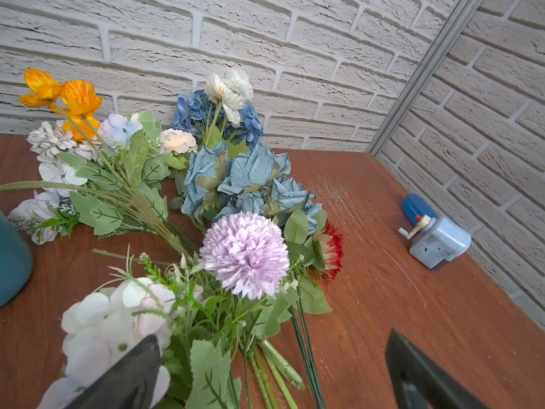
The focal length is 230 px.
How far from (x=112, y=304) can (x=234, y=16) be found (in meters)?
0.444

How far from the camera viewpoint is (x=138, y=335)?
5.14 inches

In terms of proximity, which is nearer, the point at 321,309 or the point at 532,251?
the point at 321,309

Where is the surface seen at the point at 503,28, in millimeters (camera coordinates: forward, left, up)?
(500, -499, 355)

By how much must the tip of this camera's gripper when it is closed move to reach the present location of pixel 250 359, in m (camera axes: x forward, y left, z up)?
(0.155, 0.025, -0.107)

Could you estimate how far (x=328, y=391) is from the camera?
0.256 m

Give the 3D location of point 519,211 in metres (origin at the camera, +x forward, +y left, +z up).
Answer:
(0.490, -0.535, -0.013)

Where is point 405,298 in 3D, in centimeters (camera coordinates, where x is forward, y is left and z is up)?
(38.5, -22.7, -15.0)

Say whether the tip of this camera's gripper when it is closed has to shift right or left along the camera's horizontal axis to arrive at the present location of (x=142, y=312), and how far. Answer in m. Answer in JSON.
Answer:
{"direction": "left", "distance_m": 0.076}

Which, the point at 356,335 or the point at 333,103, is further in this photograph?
the point at 333,103

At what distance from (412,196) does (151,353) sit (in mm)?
618

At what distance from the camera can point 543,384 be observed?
13.93 inches

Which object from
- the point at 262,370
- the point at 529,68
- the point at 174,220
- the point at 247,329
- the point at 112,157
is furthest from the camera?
the point at 529,68

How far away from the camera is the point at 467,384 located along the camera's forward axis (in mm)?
314

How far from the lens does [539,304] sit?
47.6 cm

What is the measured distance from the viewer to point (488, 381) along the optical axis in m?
0.328

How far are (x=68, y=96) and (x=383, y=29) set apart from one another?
600mm

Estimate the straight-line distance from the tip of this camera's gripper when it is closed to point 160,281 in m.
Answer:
0.095

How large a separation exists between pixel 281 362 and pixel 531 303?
606 millimetres

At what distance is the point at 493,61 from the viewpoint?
0.516m

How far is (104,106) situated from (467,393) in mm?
538

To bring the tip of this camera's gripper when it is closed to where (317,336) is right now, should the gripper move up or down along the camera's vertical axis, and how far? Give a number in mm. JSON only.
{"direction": "down", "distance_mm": 110}

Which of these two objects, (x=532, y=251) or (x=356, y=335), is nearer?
(x=356, y=335)

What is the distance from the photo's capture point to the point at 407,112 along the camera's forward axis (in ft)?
2.244

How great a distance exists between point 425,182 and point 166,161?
2.198ft

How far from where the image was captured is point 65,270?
0.262 meters

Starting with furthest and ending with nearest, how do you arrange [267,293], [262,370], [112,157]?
[112,157] > [262,370] > [267,293]
